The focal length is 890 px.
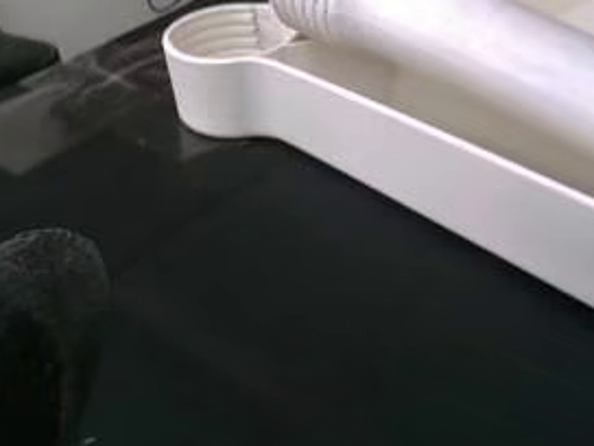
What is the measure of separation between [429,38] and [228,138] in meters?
0.088

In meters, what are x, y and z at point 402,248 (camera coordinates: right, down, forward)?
(0.030, 0.007, 0.252)

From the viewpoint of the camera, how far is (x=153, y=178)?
0.974 ft

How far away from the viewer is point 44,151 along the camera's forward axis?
0.321m

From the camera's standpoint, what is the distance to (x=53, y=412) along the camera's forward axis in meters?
0.083

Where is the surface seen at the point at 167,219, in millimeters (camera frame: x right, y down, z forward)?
(-40, -1, 277)

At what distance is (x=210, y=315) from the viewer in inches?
9.49

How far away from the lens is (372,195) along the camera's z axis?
271 mm

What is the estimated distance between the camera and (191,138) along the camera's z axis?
0.314m

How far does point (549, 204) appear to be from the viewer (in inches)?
8.49

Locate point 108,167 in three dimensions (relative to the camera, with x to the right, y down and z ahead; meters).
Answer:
(-0.065, -0.020, 0.306)

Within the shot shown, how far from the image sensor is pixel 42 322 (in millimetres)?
80

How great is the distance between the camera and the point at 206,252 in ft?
0.859
